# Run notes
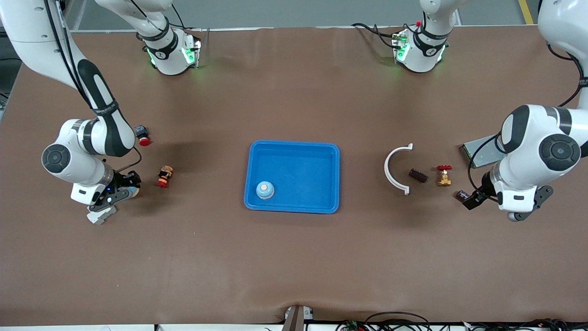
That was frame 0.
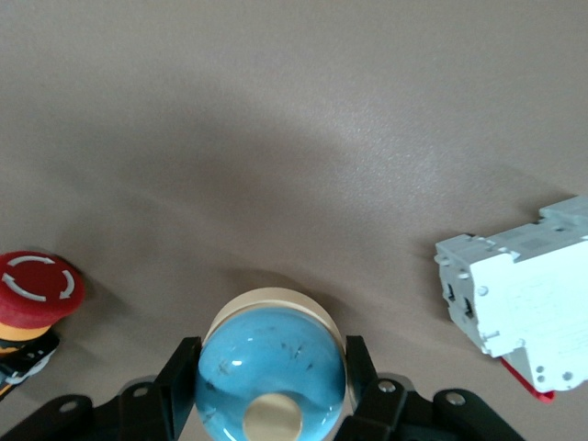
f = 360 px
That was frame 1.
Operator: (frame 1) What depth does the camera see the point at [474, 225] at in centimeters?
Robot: approximately 16.9 centimeters
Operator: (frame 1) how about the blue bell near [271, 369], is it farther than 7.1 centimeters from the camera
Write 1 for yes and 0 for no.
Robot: 1
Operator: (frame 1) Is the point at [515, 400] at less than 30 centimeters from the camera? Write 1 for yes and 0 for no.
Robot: 1
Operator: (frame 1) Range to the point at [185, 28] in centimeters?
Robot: approximately 15.0 centimeters
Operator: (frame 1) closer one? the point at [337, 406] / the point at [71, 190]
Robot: the point at [337, 406]
